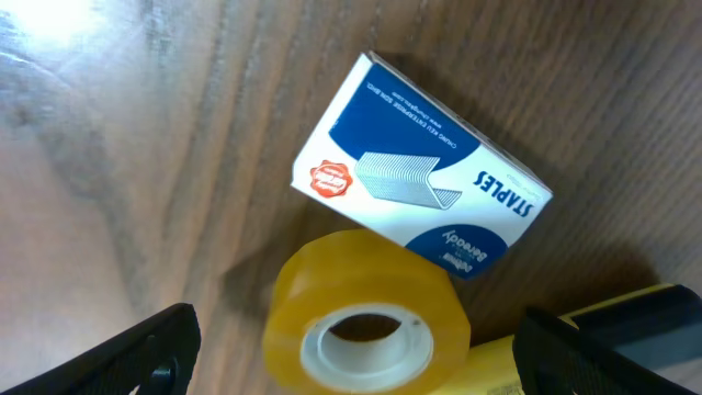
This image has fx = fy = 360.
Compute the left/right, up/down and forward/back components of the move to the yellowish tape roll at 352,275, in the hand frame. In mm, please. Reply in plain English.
Roughly 1 mm right, 18 mm up and 3 mm back.
